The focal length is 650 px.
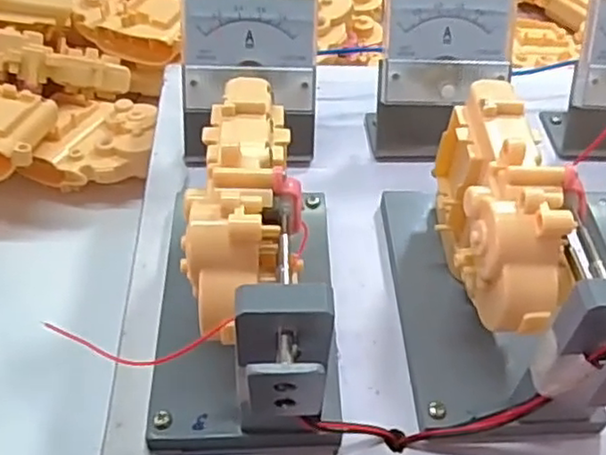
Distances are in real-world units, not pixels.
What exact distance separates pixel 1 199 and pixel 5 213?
12 millimetres

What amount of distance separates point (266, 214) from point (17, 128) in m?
0.213

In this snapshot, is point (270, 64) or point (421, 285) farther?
point (270, 64)

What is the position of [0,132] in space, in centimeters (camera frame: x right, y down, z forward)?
(-16.1, -5.1, 35.0)

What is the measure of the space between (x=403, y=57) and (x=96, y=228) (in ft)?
0.672

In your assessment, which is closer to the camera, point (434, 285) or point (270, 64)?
point (434, 285)

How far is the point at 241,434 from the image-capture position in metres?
0.231

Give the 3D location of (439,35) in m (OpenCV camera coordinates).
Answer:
(0.067, -0.095, 0.318)

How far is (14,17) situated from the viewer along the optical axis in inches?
16.27

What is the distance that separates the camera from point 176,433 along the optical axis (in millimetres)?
231

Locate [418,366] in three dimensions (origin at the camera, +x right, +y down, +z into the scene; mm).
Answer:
(46, 55, 260)

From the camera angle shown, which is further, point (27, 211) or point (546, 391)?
point (27, 211)

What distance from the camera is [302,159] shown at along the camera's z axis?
332 mm

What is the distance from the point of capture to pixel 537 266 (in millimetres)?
212

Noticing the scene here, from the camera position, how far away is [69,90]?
0.419 meters

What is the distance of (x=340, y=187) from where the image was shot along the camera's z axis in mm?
324

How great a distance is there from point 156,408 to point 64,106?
0.797 feet

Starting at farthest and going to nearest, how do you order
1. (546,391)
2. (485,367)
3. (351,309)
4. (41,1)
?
(41,1) → (351,309) → (485,367) → (546,391)

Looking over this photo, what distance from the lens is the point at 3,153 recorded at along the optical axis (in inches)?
13.56

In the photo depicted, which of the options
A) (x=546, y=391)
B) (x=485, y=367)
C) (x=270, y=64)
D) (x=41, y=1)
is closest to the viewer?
(x=546, y=391)

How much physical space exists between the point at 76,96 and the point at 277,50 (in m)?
0.175

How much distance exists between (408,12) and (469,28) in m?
0.032

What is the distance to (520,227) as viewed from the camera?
211mm
